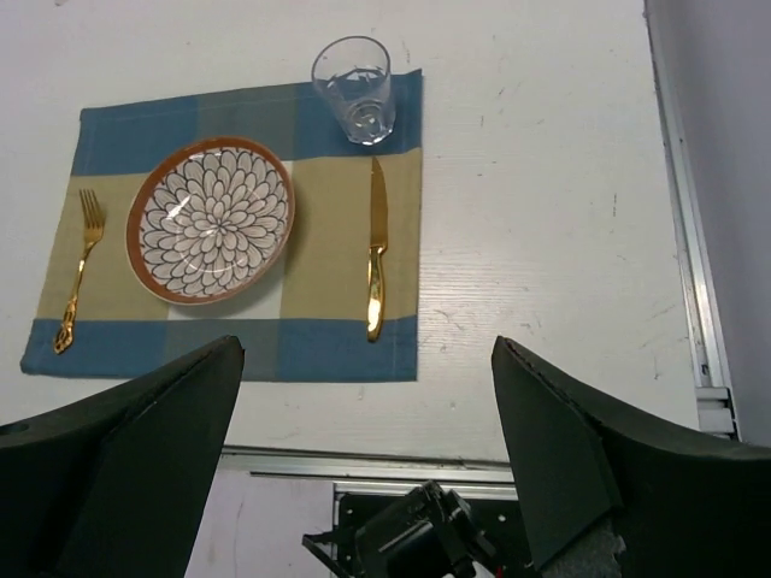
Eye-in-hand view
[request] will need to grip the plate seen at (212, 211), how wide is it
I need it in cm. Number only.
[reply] 20.5
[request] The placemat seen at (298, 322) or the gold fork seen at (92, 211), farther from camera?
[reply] gold fork
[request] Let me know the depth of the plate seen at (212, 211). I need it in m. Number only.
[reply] 0.559
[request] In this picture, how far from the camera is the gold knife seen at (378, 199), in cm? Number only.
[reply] 52.9
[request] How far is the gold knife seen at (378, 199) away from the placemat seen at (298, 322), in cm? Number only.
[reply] 16.3
